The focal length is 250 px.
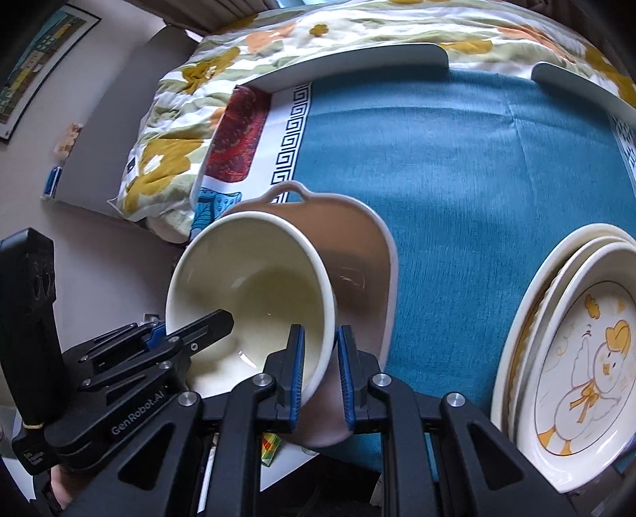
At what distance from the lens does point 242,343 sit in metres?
0.16

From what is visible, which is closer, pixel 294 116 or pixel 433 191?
pixel 433 191

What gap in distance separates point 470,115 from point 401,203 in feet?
0.39

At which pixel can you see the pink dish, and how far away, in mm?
(357, 254), 125 mm

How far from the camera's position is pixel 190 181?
521 mm

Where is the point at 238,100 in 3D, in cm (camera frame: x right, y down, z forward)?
(-10.5, -22.2, 25.0)

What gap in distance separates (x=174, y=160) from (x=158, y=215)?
164 mm

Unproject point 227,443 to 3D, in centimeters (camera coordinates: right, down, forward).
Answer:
(-2.4, 4.5, 5.0)

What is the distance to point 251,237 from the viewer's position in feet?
0.48

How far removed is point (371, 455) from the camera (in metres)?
0.15

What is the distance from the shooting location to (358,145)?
0.20m

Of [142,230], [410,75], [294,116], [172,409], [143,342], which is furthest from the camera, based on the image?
[142,230]

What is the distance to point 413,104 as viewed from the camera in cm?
18.6

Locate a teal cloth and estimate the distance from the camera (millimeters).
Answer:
(457,167), 162 millimeters

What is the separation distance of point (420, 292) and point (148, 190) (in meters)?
0.69

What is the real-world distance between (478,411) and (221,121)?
0.34 m

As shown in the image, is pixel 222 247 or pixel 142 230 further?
pixel 142 230

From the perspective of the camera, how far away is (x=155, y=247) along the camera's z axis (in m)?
0.93

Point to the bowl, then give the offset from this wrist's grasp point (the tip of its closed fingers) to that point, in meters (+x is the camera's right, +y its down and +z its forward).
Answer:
[254,286], offset (-0.046, -0.026, 0.038)

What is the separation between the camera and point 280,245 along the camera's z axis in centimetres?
14.5
